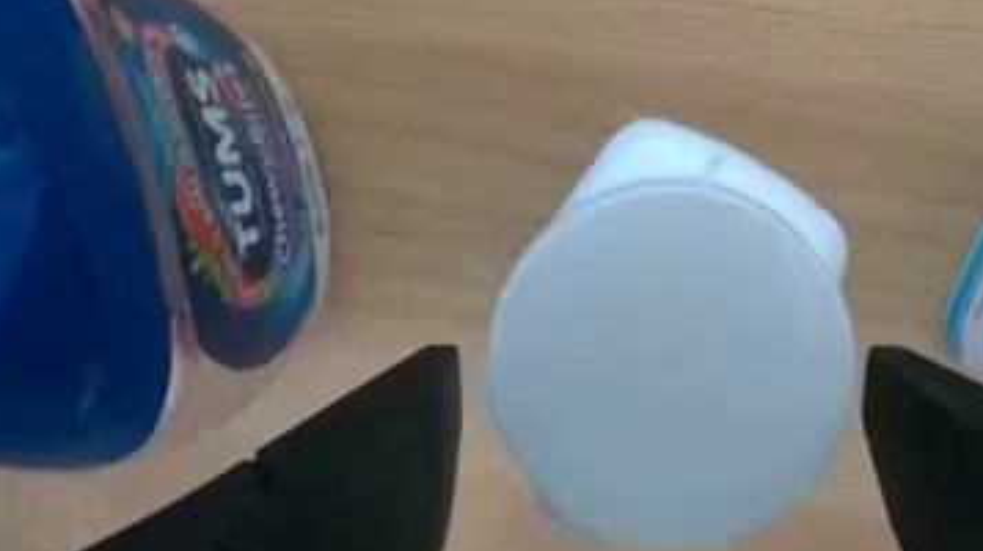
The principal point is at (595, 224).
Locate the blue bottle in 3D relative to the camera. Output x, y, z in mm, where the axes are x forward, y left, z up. (94, 60, -1)
